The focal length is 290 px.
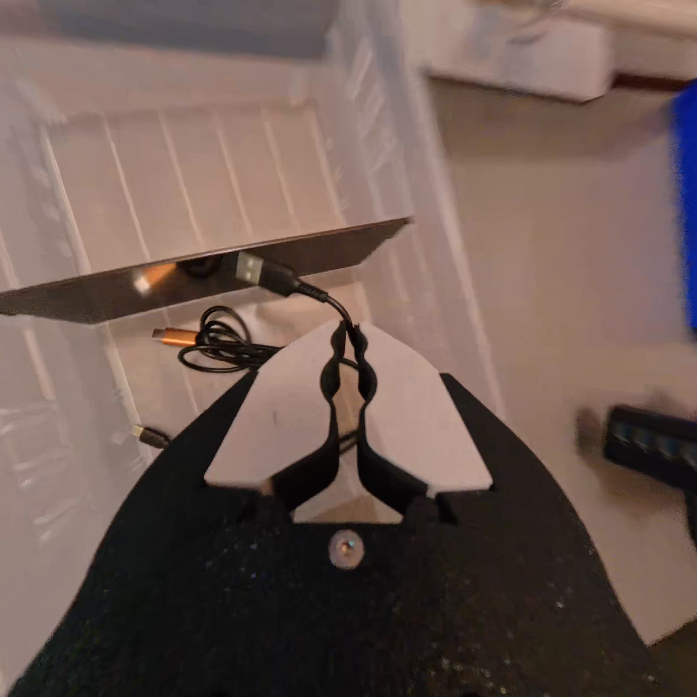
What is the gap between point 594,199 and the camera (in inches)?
11.80

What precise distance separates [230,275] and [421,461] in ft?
0.50

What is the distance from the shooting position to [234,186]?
0.695 ft

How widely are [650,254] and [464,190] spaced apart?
0.775ft

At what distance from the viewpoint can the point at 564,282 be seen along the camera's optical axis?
0.29m

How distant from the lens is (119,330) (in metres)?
0.19

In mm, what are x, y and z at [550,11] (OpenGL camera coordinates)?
(111, 186, -161)

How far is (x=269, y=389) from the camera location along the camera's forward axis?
87 millimetres

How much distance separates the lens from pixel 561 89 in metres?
0.28

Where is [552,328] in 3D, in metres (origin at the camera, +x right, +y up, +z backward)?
(0.197, 0.019, -0.283)

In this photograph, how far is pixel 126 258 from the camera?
0.19 meters

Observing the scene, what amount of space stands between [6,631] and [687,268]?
577 millimetres

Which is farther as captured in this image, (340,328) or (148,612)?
(340,328)

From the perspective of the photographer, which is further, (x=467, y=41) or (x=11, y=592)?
(x=467, y=41)

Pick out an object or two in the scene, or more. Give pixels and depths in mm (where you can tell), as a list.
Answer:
- copper-coloured plug (175, 337): 191 mm
- coiled black cable (222, 343)
- thin black usb cable (341, 311)
- dark flat slab (317, 247): 164 mm
- clear plastic bin (211, 162)

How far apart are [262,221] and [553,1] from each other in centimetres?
20.5

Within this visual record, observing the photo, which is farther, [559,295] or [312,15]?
[559,295]

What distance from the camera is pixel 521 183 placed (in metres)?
0.28
